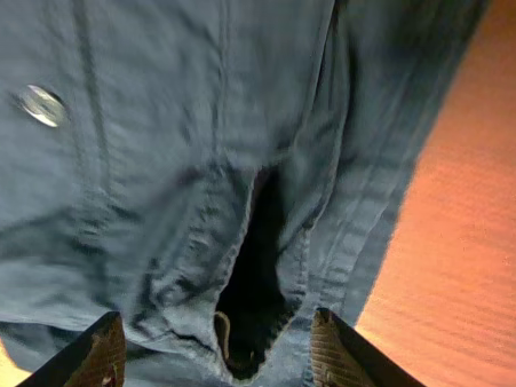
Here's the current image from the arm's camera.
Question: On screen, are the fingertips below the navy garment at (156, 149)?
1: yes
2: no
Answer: 1

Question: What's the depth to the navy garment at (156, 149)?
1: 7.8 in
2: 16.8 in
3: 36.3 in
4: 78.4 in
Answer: 1

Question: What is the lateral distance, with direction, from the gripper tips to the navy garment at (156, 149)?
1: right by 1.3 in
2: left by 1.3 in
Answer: 2

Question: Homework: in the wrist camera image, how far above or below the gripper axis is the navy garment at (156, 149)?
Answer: Up by 0.6 in

